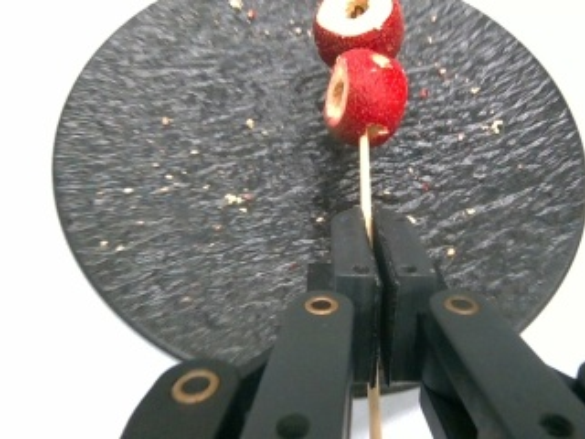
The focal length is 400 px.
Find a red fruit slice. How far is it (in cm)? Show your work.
Pixel: (366, 97)
Endpoints: (354, 143), (377, 54)
Size in pixels = sqrt((377 - 354)**2 + (143 - 54)**2) = 92 px
True size ~ 2.6 cm
Distance = focal length * true size / size in pixels = 400 * 2.6 / 92 = 11.3 cm
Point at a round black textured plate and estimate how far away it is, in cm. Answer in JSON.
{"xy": [202, 196], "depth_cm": 15.2}
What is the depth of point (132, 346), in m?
0.138
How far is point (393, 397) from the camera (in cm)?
12.4
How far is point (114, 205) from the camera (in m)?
0.140
